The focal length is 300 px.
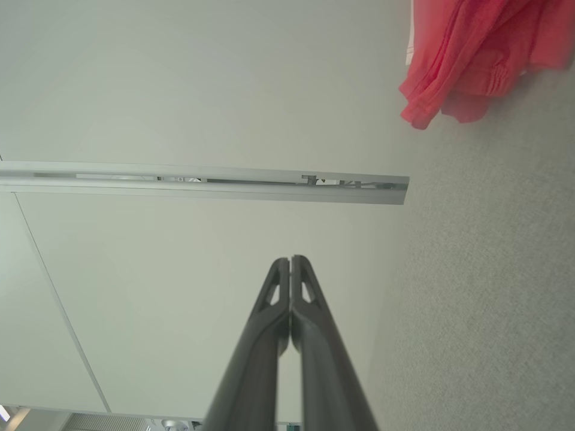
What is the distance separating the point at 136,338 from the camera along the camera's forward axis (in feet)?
3.227

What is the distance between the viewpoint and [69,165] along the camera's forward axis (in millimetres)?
743

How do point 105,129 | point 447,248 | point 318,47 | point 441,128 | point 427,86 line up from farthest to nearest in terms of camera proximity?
point 105,129 > point 318,47 > point 441,128 > point 447,248 > point 427,86

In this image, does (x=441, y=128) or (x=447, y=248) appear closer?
(x=447, y=248)

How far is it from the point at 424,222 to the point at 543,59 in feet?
0.612

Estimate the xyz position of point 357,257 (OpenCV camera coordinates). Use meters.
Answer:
(0.194, 0.119, 0.810)

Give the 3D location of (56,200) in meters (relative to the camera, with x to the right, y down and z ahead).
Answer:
(-0.623, -0.039, 0.786)

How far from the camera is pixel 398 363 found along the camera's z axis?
0.364 m

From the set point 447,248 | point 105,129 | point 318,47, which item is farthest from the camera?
point 105,129

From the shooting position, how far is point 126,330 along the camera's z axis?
97.2 centimetres

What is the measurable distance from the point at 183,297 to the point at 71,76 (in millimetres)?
633

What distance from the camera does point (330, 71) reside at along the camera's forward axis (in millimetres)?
634

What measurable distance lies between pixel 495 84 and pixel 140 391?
1.406m

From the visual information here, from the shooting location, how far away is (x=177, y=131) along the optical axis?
0.702m

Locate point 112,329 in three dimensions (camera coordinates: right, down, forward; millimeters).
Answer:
(-604, 393, 972)

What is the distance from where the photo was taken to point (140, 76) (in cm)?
65.7

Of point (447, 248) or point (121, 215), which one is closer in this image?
point (447, 248)

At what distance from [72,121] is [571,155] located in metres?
0.877

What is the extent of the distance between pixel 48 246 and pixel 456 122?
1047 millimetres

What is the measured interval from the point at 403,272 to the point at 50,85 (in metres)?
0.829

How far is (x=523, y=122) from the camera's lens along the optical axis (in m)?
0.191

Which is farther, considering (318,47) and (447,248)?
(318,47)

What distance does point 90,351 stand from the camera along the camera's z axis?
1.025 meters
